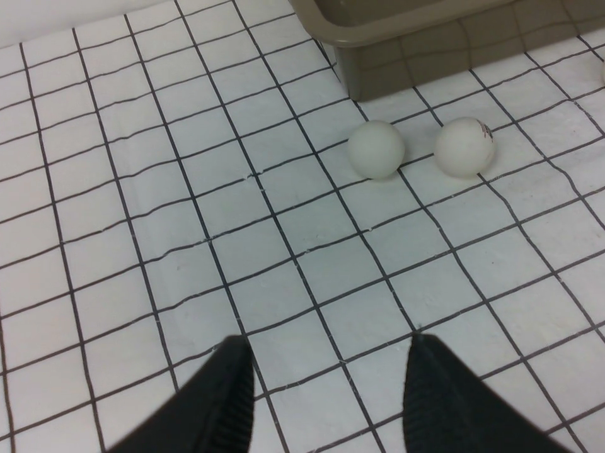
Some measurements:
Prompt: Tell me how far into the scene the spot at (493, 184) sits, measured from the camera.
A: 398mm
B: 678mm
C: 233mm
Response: A

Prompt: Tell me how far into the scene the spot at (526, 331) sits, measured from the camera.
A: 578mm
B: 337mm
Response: B

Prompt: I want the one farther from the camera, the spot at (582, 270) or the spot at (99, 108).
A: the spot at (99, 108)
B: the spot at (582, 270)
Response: A

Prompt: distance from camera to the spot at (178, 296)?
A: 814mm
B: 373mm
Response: B

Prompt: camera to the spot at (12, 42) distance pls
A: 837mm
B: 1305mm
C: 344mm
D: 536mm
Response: D

